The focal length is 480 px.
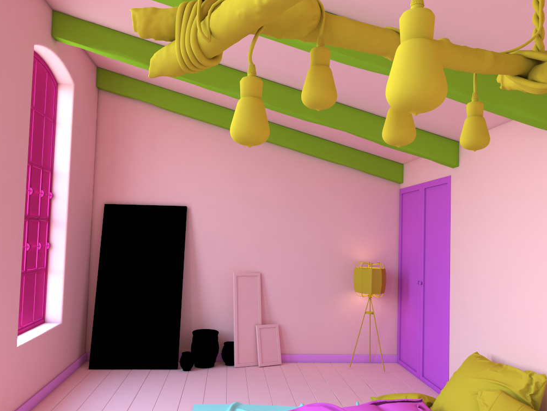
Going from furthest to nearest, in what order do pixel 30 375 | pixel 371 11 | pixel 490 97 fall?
pixel 30 375, pixel 490 97, pixel 371 11

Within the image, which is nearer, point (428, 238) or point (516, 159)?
point (516, 159)

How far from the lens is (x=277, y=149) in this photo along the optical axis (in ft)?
23.5

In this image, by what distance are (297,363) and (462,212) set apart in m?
3.21

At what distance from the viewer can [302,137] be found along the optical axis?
7.07 metres

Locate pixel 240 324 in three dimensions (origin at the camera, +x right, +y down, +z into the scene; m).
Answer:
(-0.46, 1.66, 6.73)

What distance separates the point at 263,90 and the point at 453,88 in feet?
7.46

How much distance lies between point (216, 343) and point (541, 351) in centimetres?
405

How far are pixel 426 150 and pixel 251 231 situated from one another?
2780mm

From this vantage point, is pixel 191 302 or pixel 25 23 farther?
pixel 191 302

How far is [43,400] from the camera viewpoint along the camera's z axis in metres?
5.10

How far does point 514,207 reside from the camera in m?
4.35

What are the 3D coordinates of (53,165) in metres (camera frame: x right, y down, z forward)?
(-2.65, -0.48, 5.83)

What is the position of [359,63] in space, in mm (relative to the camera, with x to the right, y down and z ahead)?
(630, -1040, 3560)

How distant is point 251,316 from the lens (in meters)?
6.82

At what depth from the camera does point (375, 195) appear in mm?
7254

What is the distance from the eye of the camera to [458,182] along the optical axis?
5.44 m

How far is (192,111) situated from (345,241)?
9.60 feet

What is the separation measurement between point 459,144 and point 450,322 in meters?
2.02

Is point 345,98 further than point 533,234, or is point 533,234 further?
point 345,98

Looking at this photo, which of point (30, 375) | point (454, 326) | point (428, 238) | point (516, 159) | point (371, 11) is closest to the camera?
point (371, 11)

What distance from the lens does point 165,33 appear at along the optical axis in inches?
54.3

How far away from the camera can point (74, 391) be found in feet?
17.8
